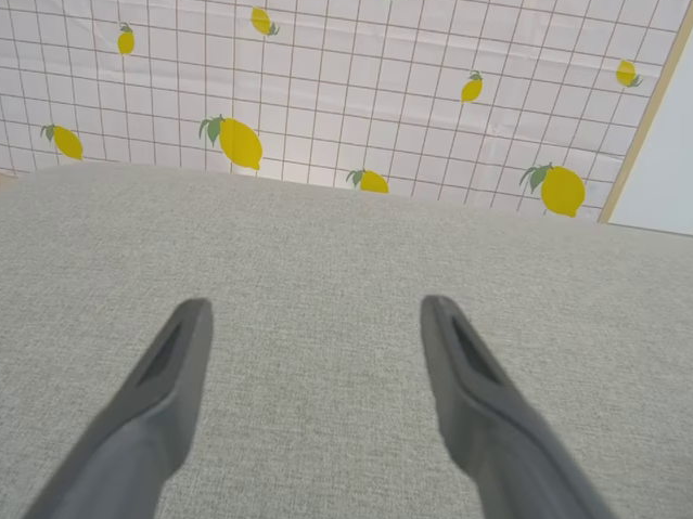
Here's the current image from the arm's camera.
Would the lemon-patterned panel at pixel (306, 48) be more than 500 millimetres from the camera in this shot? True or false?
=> true
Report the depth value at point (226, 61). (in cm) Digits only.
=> 88.2
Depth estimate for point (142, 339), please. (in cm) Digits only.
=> 26.9
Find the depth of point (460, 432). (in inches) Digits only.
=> 3.6
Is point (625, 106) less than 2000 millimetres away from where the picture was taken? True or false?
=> true
